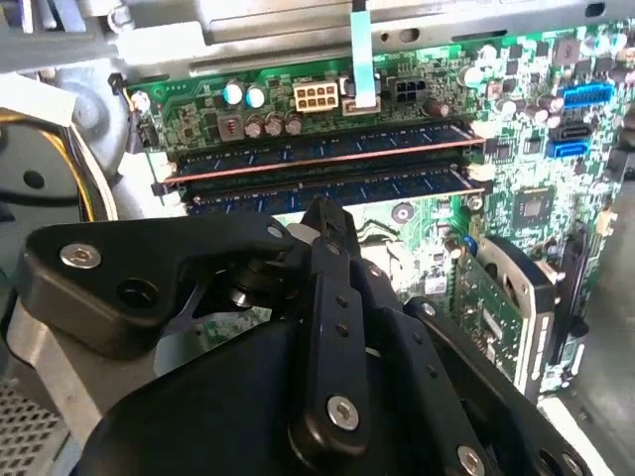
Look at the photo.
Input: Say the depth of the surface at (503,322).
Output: 17.6 cm
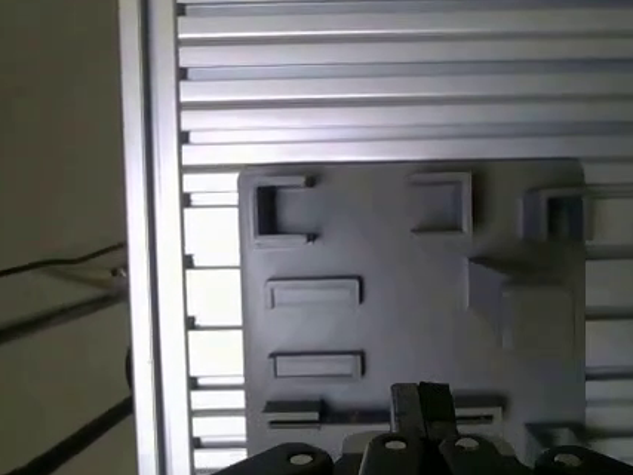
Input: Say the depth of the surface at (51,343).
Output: 124.1 cm
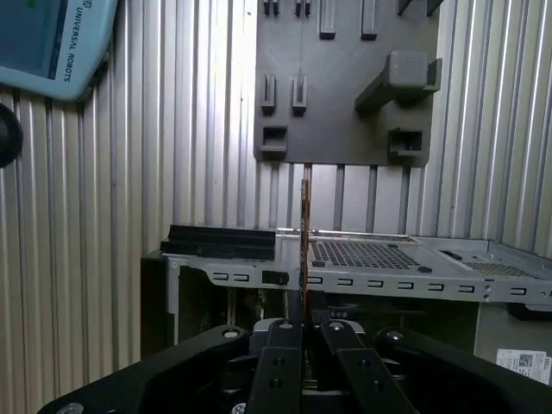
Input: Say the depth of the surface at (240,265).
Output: 24.9 cm
